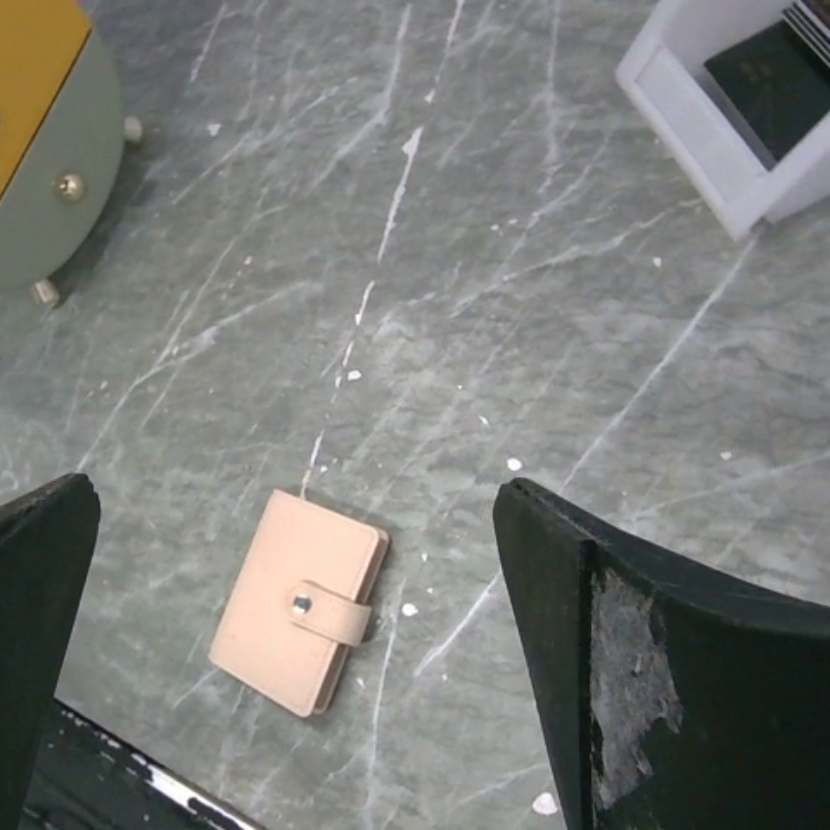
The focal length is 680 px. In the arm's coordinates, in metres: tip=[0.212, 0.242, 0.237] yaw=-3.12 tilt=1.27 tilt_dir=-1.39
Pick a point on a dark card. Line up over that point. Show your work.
Dark card: at (773, 83)
Spot straight below the gripper: (525, 581)
Offset right in the picture ≈ 0.152 m
Offset up in the picture ≈ 0.242 m
Picture right, in the arm's axes = (cos(yaw), sin(yaw)) = (cos(-3.12), sin(-3.12)) = (-1.000, -0.022)
Picture up, in the arm's axes = (-sin(yaw), cos(yaw)) = (0.022, -1.000)
Move = offset right × picture right + offset up × picture up = 0.152 × (-1.000, -0.022) + 0.242 × (0.022, -1.000) = (-0.147, -0.245) m
Goal = tip + move = (0.212, 0.242) + (-0.147, -0.245) = (0.065, -0.003) m
Distance to move = √((-0.147)² + (-0.245)²) = 0.286 m
Already lined up (within 0.02 m)? 0.286 ≥ 0.02, so no
